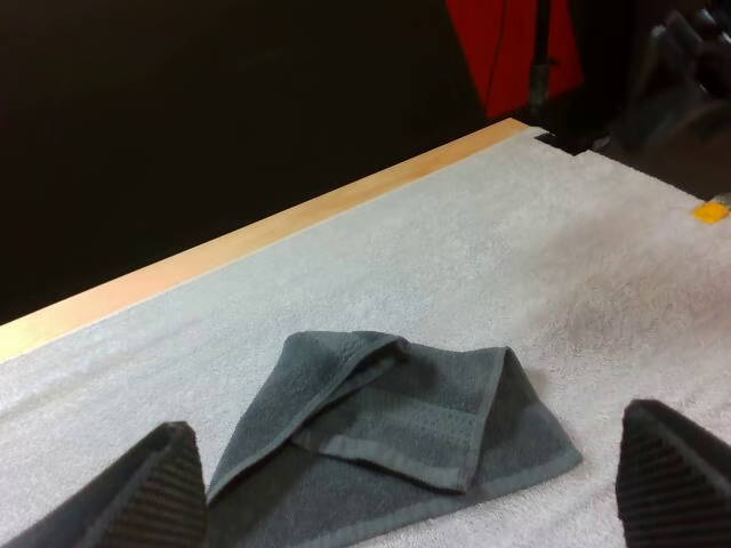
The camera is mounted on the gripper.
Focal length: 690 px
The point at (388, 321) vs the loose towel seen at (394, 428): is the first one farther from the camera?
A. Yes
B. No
A
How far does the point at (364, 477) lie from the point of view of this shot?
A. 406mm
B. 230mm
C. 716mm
A
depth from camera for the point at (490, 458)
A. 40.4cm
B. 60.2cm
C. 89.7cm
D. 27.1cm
A
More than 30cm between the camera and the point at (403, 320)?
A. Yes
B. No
A
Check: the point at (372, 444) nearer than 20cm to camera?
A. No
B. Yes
A
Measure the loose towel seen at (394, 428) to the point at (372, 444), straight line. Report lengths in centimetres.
1.6cm
